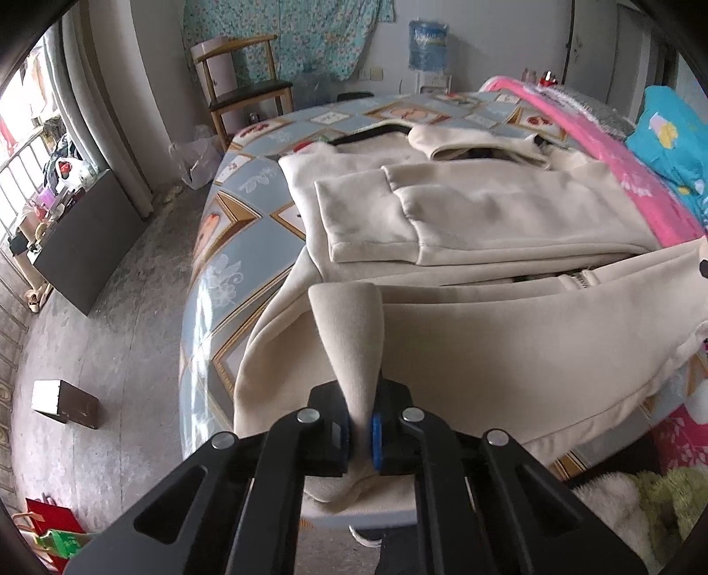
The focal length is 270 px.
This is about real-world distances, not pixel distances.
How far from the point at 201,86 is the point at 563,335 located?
78.47 inches

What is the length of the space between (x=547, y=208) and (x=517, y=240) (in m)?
0.100

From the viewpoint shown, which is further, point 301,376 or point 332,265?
point 332,265

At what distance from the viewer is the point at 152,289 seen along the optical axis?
0.834 meters

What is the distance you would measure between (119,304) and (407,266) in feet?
3.898

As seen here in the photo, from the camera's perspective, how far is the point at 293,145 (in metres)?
0.354

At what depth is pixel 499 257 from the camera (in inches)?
7.24

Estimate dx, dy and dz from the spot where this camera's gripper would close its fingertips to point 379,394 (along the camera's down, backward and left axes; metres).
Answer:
(-0.001, 0.041, -0.009)

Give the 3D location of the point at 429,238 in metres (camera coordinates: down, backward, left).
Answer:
(-0.043, -0.191, -0.055)

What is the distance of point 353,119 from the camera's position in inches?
16.06

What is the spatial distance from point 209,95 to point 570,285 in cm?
174.6

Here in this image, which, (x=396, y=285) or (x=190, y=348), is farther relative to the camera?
(x=190, y=348)

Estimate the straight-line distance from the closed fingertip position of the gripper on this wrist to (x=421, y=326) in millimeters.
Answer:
41

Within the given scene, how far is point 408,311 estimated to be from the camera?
14.4 cm

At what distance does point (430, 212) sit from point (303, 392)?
0.557 ft

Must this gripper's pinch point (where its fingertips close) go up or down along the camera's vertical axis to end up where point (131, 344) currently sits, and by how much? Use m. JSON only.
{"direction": "down", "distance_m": 0.132}

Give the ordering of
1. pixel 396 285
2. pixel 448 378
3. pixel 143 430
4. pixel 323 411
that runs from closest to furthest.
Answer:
pixel 323 411
pixel 448 378
pixel 396 285
pixel 143 430

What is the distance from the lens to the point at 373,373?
0.296 ft

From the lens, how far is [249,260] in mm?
224

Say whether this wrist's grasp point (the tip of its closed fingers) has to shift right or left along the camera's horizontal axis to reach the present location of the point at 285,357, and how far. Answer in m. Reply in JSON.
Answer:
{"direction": "left", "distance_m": 0.037}

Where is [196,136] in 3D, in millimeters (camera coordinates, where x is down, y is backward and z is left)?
(-971, -1229, 948)

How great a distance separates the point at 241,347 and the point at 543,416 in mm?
198

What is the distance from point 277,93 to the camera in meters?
0.967

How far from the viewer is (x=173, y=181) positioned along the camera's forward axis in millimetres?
1248

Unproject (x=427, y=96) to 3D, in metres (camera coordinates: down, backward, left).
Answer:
(-0.470, -0.494, -0.172)

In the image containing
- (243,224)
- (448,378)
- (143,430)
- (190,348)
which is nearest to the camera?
(448,378)

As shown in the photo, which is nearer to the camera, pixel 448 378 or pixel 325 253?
pixel 448 378
